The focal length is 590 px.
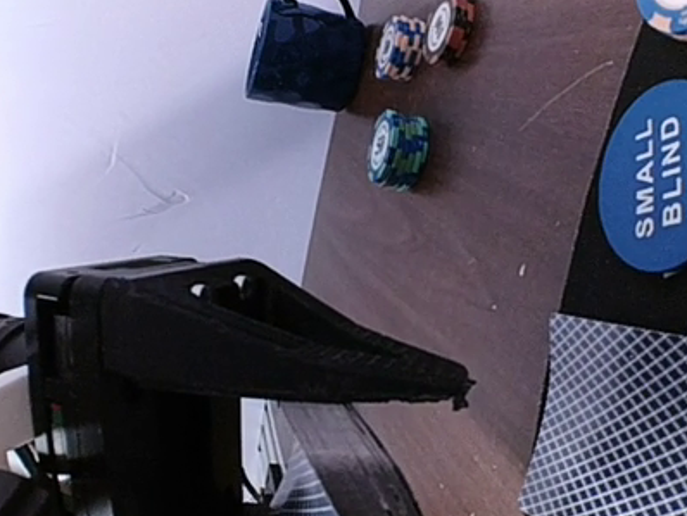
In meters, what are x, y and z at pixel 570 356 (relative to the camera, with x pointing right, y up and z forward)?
(0.064, -0.028, 0.156)

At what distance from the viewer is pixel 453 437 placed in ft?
0.747

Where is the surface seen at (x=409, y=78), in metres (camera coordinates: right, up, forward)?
(0.039, 0.108, 0.340)

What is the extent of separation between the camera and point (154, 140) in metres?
0.570

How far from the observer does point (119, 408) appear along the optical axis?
0.411 ft

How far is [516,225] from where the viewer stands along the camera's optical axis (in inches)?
8.04

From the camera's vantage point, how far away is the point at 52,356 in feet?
0.411

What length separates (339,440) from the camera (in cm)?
11.2

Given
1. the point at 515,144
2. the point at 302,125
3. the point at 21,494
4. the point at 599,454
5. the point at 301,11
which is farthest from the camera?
the point at 302,125

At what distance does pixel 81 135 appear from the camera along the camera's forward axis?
0.554m

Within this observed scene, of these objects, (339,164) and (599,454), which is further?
(339,164)

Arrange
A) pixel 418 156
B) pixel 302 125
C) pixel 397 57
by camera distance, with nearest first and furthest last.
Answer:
pixel 418 156 < pixel 397 57 < pixel 302 125

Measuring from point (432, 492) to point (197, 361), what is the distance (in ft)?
0.517

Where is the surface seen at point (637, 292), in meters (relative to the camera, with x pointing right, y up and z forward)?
(0.074, -0.009, 0.136)

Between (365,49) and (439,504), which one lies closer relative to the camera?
(439,504)

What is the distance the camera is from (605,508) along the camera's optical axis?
13.0 centimetres

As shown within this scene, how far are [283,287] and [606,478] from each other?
0.100m

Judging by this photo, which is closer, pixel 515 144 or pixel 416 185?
pixel 515 144

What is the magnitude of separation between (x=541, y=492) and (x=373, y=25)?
392mm

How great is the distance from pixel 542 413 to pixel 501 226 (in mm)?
77

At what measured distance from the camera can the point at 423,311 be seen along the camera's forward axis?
0.909ft

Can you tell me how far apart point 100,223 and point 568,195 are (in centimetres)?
52.4

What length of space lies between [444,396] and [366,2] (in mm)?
441
